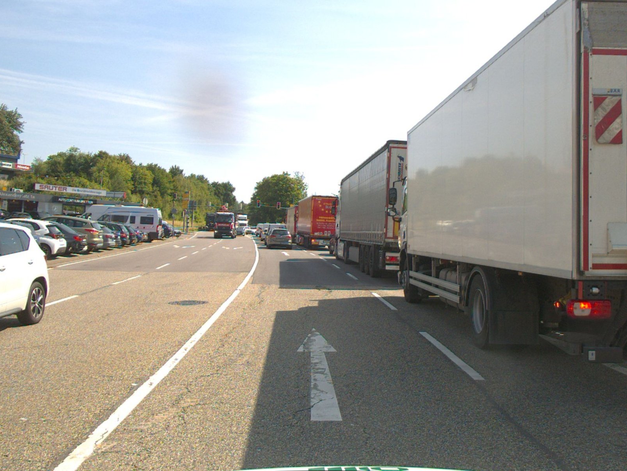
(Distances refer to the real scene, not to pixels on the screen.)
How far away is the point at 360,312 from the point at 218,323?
118 inches

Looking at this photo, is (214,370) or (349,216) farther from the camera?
(349,216)

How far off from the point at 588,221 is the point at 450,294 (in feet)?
15.8

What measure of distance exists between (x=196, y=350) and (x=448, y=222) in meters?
4.60

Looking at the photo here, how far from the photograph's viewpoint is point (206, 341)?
8.74m

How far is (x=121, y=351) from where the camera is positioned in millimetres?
7948

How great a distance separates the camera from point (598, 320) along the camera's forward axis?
581 cm

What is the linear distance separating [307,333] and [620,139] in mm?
5417

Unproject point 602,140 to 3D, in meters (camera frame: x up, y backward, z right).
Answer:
(0.80, -5.59, 2.58)

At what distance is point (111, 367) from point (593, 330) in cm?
503

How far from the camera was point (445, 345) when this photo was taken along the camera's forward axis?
28.7ft

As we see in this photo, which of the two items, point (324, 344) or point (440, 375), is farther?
point (324, 344)

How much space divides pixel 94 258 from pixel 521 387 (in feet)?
83.6

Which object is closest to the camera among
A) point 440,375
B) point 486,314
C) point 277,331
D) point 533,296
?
point 440,375

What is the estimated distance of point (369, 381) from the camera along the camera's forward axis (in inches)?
258

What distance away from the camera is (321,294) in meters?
15.4

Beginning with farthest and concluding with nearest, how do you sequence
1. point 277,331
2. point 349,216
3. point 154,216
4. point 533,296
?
point 154,216 → point 349,216 → point 277,331 → point 533,296

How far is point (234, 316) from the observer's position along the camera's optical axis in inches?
445

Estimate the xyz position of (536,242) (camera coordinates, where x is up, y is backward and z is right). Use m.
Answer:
(-0.07, -6.51, 2.30)

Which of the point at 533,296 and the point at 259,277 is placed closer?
the point at 533,296

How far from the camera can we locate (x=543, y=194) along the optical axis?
253 inches

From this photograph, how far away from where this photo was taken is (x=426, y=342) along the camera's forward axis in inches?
351

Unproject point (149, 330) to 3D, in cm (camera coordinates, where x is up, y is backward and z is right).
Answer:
(-136, -957, -247)
